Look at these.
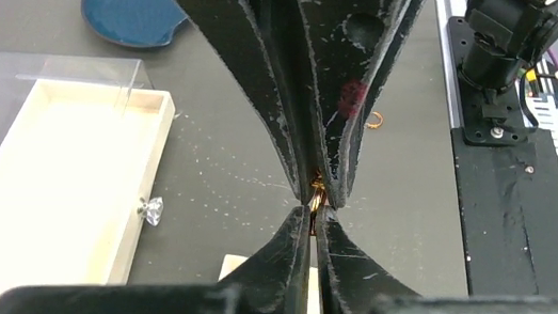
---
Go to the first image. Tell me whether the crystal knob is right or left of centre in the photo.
left
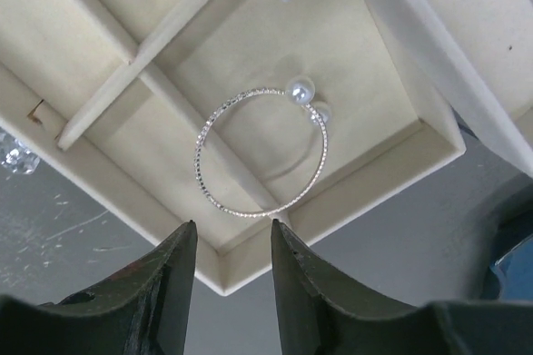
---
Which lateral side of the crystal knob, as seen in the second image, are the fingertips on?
right
